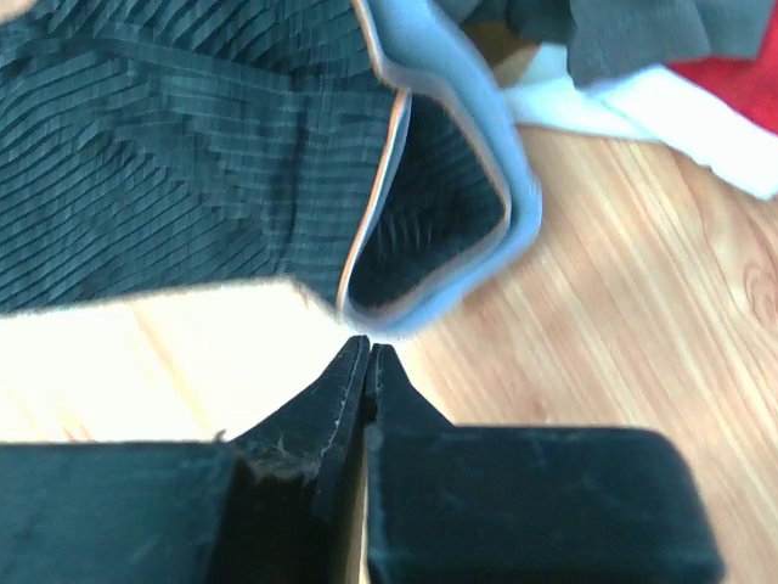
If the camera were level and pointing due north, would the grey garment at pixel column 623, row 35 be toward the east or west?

east

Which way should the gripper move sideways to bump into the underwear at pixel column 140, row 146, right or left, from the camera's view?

left

